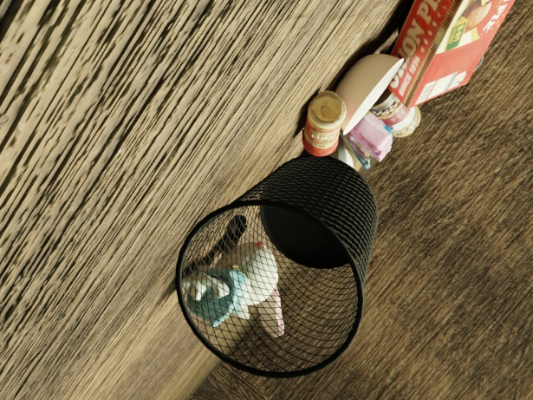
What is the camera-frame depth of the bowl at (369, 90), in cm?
91.1
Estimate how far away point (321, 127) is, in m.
0.84
